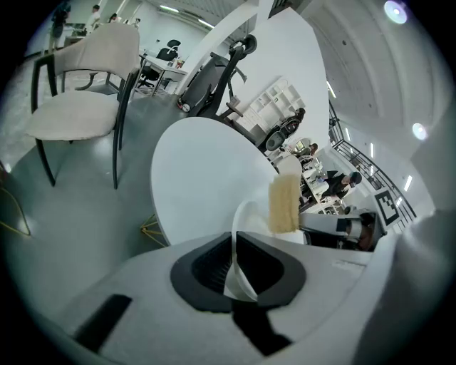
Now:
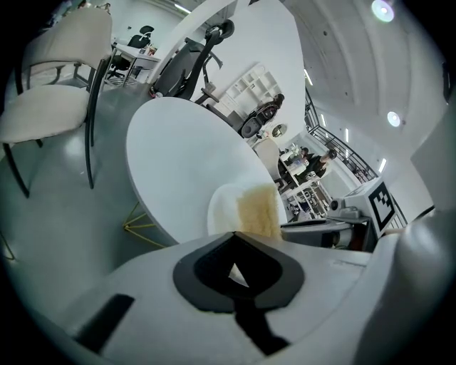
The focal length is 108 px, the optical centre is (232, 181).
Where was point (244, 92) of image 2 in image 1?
[267, 106]
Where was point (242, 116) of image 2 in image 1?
[265, 130]
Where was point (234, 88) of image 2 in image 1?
[258, 101]
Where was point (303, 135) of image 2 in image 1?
[327, 150]
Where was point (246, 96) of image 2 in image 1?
[269, 110]
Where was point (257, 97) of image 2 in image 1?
[280, 111]
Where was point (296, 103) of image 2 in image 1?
[320, 116]
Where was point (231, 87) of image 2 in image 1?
[255, 101]
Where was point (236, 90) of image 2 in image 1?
[260, 103]
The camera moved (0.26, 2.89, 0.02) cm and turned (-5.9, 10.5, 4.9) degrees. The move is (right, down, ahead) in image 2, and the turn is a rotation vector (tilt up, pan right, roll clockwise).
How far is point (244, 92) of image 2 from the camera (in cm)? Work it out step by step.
Same point in image 1: (267, 106)
Lens distortion: too large to triangulate
Depth by eye: about 227.4 cm
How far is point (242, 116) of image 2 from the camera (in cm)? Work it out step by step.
Same point in image 1: (265, 130)
Lens distortion: too large to triangulate
Depth by eye: about 243.8 cm
